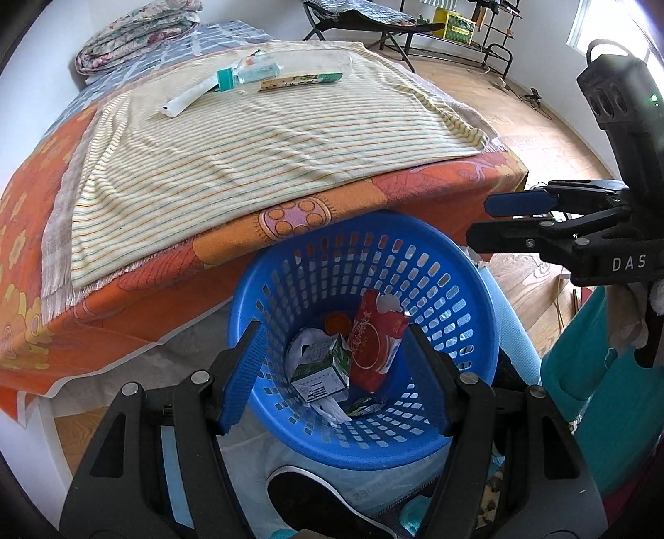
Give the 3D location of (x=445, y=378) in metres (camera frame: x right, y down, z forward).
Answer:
(0.038, 0.039, 0.074)

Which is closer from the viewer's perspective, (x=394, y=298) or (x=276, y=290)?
(x=276, y=290)

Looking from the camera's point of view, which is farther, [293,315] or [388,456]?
[293,315]

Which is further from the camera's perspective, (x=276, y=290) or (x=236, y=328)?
(x=276, y=290)

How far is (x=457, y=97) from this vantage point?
110.9cm

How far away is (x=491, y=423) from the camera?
5.1 cm

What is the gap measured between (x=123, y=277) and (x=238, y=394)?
15.3cm

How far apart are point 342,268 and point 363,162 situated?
162mm

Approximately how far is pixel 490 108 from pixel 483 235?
64.28 inches

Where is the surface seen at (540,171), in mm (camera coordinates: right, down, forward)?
(987, -427, 856)

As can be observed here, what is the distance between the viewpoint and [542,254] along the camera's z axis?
0.307 feet

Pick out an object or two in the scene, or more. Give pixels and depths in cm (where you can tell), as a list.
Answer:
- green-and-white milk carton [324,368]: 28.6 cm
- wooden floor [535,137]: 106.4 cm
- red packet [373,336]: 36.8 cm
- folded quilt [137,29]
- black shoe [315,498]
- orange cover [124,314]: 17.4 cm

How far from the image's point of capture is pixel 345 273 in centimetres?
36.3

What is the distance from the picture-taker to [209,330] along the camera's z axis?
0.432 metres

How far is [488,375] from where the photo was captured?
18.1cm

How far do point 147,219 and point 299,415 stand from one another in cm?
24.0

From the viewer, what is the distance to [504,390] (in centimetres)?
6.7

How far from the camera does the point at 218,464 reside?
4.1 centimetres
